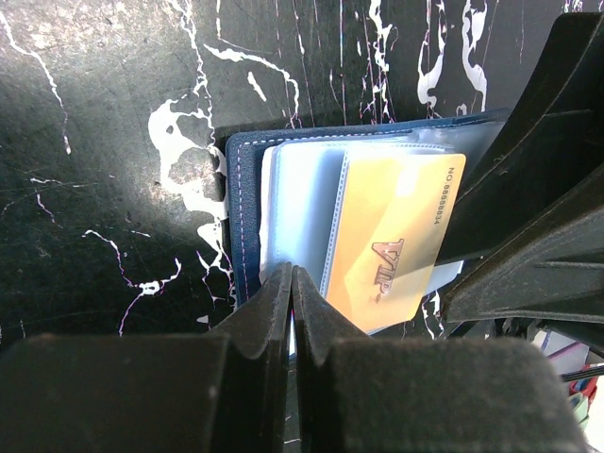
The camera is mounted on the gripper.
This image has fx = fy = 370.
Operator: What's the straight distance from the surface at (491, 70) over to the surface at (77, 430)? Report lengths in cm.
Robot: 25.3 cm
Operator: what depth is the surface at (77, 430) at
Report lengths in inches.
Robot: 1.1 in
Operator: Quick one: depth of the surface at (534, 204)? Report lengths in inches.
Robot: 6.5 in
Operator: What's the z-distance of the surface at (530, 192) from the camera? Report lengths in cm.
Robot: 16.1 cm
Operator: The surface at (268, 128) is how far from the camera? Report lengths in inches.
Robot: 5.3 in
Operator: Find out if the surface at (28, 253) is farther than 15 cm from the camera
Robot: no
